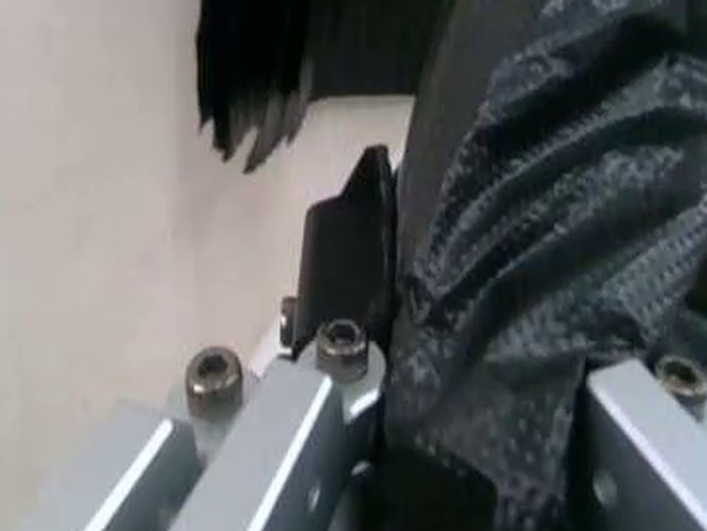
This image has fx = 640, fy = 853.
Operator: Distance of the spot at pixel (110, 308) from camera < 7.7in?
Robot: No.
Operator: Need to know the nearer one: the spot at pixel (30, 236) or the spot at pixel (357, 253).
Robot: The spot at pixel (357, 253).
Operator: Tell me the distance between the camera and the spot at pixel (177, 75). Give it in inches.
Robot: 13.4in.
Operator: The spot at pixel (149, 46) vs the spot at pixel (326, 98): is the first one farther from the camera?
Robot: No.
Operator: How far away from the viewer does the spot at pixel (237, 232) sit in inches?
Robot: 15.5in.
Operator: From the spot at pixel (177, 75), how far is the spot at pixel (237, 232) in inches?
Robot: 3.4in.
